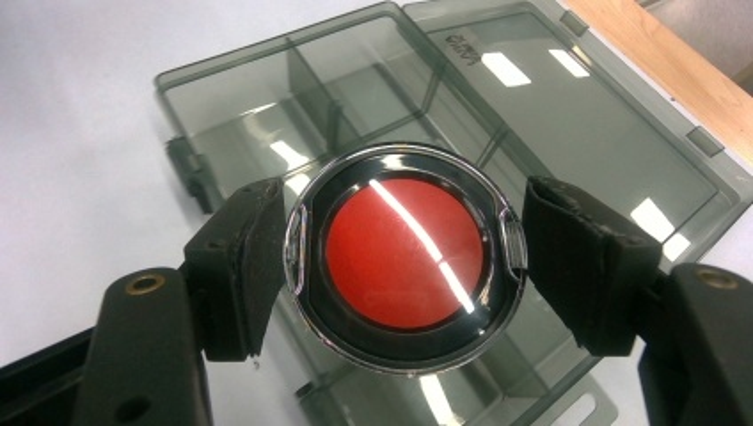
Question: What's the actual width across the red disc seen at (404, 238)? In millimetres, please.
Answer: Approx. 36 millimetres.

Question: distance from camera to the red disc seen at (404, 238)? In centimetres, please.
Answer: Approx. 8.9 centimetres.

